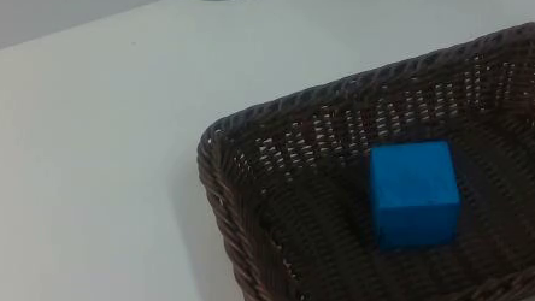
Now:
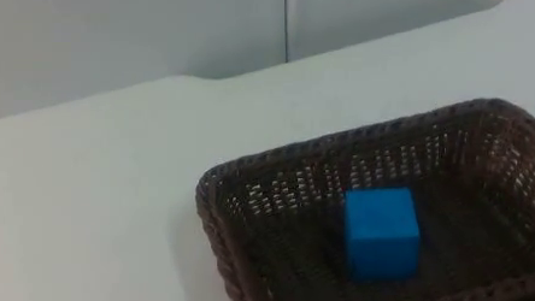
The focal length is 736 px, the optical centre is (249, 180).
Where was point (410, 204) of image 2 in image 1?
[448, 162]
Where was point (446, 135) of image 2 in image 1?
[489, 68]
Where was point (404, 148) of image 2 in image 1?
[439, 87]
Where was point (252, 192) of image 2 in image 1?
[263, 147]
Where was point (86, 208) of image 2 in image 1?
[76, 164]
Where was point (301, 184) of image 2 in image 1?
[320, 135]
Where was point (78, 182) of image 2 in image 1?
[67, 132]
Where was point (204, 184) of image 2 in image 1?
[206, 142]
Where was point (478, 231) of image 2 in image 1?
[526, 183]
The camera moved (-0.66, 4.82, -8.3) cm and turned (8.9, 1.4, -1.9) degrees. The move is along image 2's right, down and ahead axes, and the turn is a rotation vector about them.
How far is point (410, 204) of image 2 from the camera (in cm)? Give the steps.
Same point in image 1: (448, 162)
Lens distortion: small
Without the rotation = (448, 162) rotated by (-8.9, -1.4, 1.9) degrees = (429, 283)
Parallax in y = 283 - 204 = 79 px
Pixels from centre = 283 - 180 = 103 px
Depth = (focal length * move down - pixels from centre * move ahead) / parallax = (736 * 4.82 - 103 * (-8.3)) / 79 = (3547.52 - (-854.9)) / 79 = 4402.42 / 79 = 55.7 cm
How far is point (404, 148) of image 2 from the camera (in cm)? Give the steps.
Same point in image 1: (439, 87)
Lens distortion: small
Without the rotation = (439, 87) rotated by (-8.9, -1.4, 1.9) degrees = (420, 208)
Parallax in y = 208 - 148 = 60 px
Pixels from centre = 208 - 180 = 28 px
Depth = (focal length * move down - pixels from centre * move ahead) / parallax = (736 * 4.82 - 28 * (-8.3)) / 60 = (3547.52 - (-232.4)) / 60 = 3779.92 / 60 = 63.0 cm
